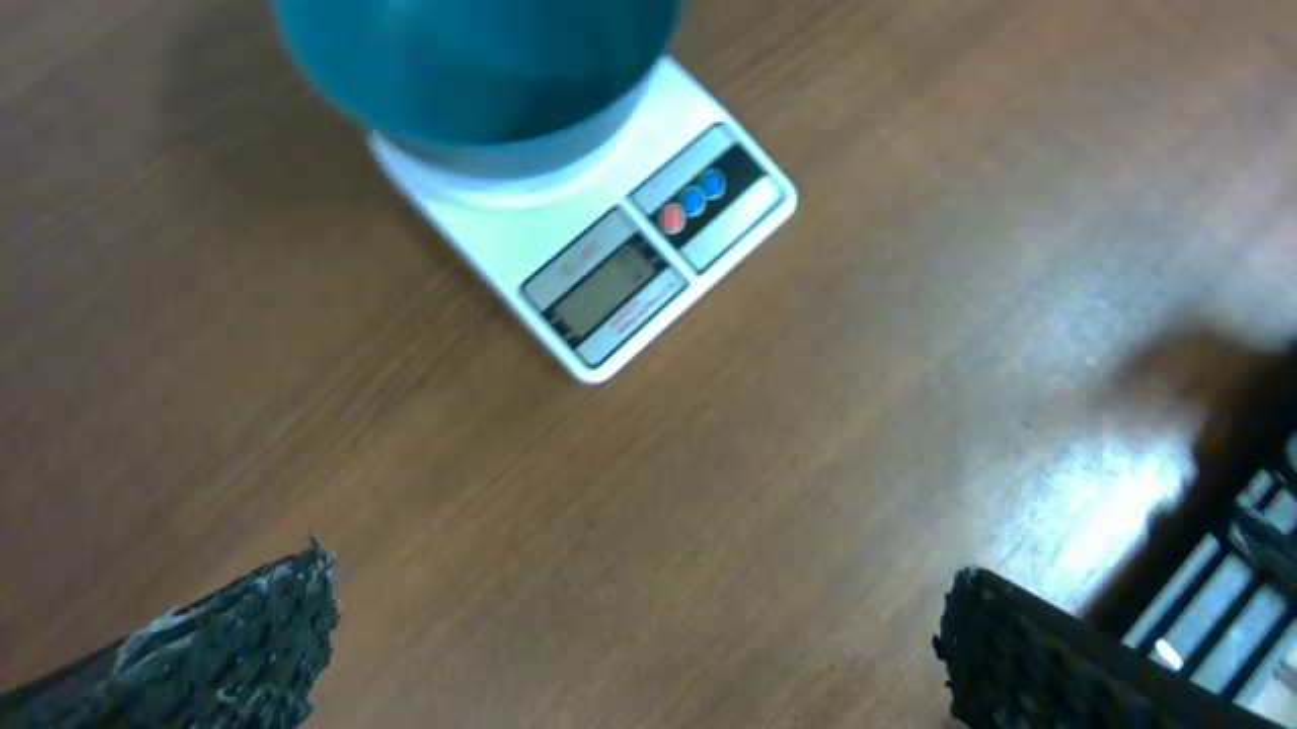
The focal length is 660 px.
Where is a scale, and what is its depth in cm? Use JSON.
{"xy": [600, 241], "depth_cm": 33.3}
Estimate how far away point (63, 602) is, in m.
0.304
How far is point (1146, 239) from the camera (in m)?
0.375
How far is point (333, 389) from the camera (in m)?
0.331
